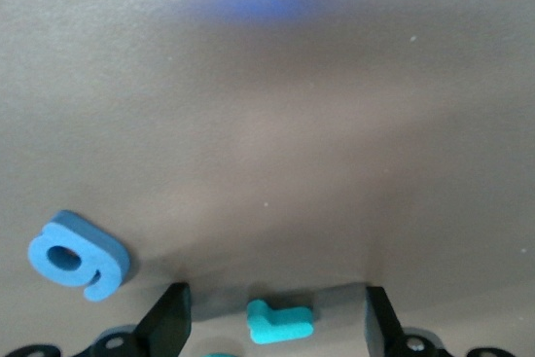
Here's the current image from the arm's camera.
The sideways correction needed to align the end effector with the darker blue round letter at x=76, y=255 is 7.4cm left.
